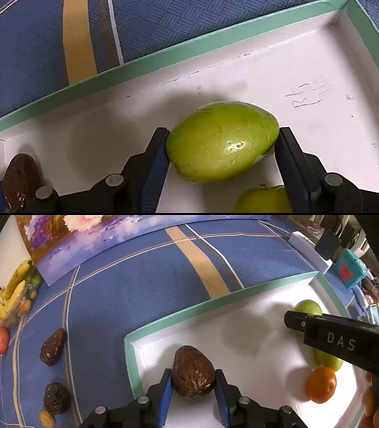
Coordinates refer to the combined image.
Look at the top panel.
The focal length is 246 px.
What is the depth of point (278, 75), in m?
0.144
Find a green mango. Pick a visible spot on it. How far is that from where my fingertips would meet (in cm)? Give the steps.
Where the fingertips would meet: at (222, 137), depth ≈ 12.9 cm
Green mango: at (222, 139), depth ≈ 9.6 cm
Forward = object depth − fingertip depth = 9.6 − 12.9 = -3.3 cm
Right of the fingertips ≈ 0.0 cm
Down from the fingertips ≈ -0.8 cm
Straight-line distance = √(forward² + right² + down²) = √((-3.3)² + 0.0² + (-0.8)²) = 3.4 cm
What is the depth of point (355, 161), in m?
0.121
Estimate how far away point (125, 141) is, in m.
0.137
